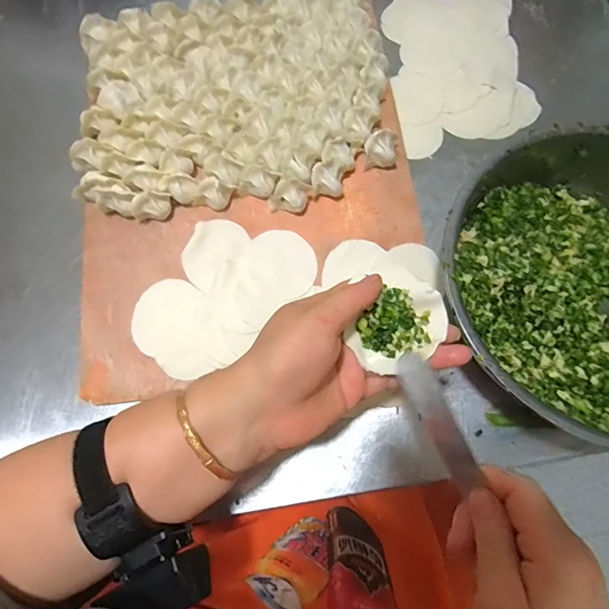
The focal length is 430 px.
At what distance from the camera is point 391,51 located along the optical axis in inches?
20.84

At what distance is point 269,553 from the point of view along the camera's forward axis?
362 mm

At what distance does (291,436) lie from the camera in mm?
266

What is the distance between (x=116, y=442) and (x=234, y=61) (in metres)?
0.430

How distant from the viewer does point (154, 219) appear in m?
0.463

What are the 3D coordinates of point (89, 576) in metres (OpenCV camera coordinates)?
(-0.124, 0.157, 0.249)

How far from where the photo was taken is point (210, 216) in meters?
0.459

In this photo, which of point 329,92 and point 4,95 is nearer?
point 329,92

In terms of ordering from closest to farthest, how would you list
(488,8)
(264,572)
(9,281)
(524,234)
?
(264,572)
(524,234)
(9,281)
(488,8)

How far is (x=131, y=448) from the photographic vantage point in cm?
25.0

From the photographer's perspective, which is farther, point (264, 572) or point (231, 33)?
point (231, 33)

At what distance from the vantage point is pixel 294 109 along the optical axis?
1.528 ft

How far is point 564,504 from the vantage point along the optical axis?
39.70 inches

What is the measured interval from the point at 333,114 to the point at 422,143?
0.359ft

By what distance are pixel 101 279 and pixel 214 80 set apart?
25.2cm

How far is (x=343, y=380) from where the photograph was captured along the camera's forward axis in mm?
294

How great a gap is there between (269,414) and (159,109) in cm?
38.7

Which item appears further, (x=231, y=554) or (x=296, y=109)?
(x=296, y=109)

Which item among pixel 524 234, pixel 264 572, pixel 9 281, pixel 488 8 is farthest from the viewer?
pixel 488 8

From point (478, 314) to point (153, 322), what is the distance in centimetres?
30.6

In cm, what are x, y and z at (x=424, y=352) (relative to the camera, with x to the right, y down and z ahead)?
(8.1, 3.2, 28.9)

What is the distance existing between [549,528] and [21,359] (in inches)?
18.27

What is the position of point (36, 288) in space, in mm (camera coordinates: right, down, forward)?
(-283, -17, 453)
